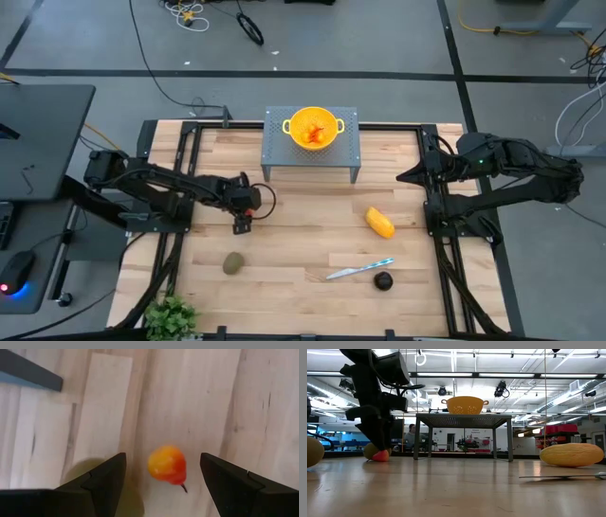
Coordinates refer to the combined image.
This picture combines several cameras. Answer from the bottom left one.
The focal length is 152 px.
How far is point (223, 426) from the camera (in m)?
0.13
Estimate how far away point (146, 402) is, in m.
0.14
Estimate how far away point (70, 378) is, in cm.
14.5
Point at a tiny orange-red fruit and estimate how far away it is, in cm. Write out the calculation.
Location: (167, 464)
Edges: (147, 469), (186, 468)
Span in pixels = √((186 − 147)² + (469 − 468)²) = 39 px
Real span ≈ 3.0 cm
Distance = focal length × real span ÷ span in pixels = 152 × 3.0 ÷ 39 = 11.7 cm
